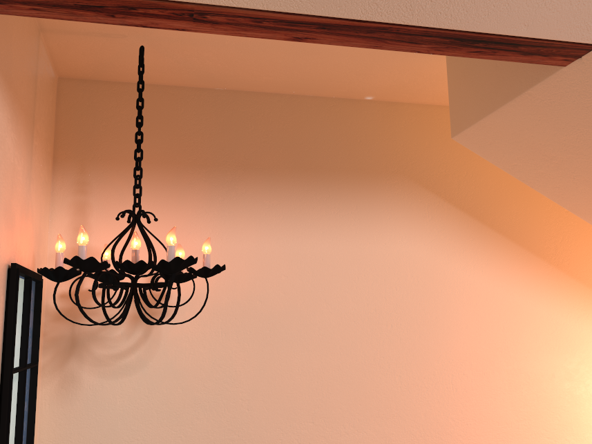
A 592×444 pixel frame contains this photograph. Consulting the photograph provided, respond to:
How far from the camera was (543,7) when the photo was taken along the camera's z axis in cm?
149

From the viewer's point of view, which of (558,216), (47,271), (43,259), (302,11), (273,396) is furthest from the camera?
(558,216)

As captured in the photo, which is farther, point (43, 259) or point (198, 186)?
point (198, 186)

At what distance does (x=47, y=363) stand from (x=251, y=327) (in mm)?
814

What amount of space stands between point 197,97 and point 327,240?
2.82ft

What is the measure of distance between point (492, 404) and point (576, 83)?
62.9 inches

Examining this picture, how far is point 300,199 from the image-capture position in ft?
8.97

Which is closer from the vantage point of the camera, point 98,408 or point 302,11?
point 302,11

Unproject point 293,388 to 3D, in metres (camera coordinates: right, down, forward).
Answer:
(-0.01, 0.71, 2.57)

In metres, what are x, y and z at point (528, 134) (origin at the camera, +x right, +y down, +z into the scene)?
(0.78, -0.29, 2.08)

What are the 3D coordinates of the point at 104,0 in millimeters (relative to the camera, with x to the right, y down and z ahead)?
(-416, -481, 1343)

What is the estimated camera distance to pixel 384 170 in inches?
113

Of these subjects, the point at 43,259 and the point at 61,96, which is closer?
the point at 43,259

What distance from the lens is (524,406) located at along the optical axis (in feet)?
9.18

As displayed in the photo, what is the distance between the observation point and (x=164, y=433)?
2433 mm

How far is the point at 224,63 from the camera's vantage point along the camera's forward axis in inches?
99.0

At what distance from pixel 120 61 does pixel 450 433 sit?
2.12m

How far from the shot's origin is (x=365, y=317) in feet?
8.85

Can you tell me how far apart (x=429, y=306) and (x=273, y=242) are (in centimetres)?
77

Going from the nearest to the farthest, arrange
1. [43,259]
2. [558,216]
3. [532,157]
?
[532,157], [43,259], [558,216]

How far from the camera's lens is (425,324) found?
2.75 metres

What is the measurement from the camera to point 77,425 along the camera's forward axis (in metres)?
2.36

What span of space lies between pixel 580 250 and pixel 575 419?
81cm
